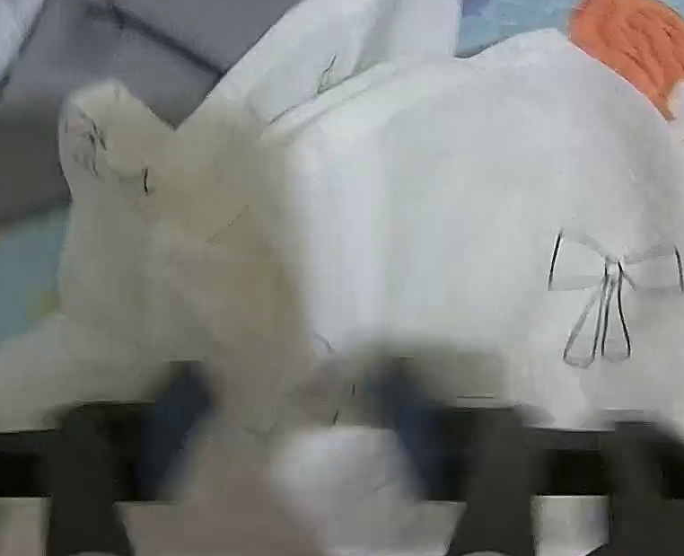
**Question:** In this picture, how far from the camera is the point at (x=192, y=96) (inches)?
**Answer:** Roughly 8.3 inches from the viewpoint.

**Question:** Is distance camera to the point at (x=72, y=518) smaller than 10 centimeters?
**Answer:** yes

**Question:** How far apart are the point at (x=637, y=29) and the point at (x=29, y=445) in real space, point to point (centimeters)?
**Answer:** About 26.0 centimeters, straight-line.

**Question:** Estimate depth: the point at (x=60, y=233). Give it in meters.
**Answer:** 0.192 meters, roughly.

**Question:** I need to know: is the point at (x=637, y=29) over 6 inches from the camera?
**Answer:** yes

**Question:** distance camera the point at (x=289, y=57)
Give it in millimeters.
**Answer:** Estimated at 189 millimeters.

